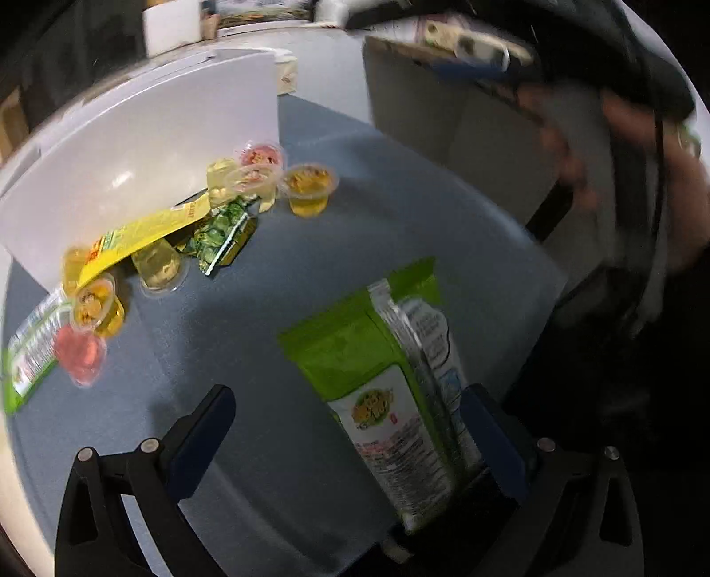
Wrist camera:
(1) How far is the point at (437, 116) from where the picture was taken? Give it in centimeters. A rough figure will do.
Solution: roughly 83 cm
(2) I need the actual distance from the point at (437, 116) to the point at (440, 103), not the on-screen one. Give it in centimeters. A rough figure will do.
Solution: roughly 6 cm
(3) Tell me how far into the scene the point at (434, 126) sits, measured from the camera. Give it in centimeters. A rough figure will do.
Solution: roughly 86 cm
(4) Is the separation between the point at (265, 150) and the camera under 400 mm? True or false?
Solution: true
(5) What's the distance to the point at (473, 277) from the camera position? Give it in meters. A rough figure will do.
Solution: roughly 0.20 m
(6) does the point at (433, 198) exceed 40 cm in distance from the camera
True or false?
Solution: false
